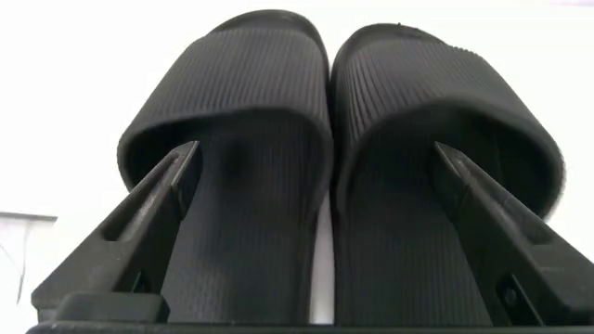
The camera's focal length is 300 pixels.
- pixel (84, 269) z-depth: 6.6 centimetres
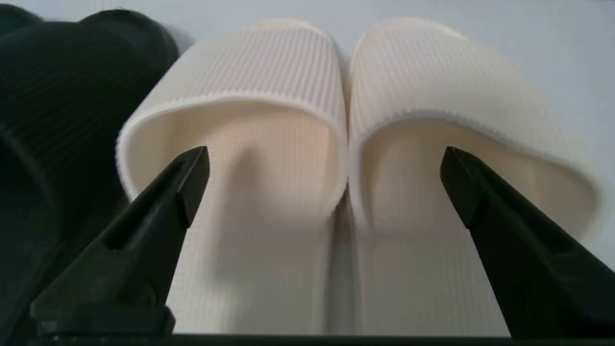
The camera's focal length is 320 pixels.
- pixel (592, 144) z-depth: 17.7 centimetres
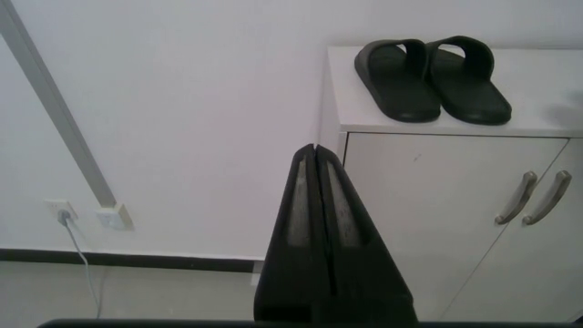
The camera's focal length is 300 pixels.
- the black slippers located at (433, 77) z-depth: 31.1 centimetres
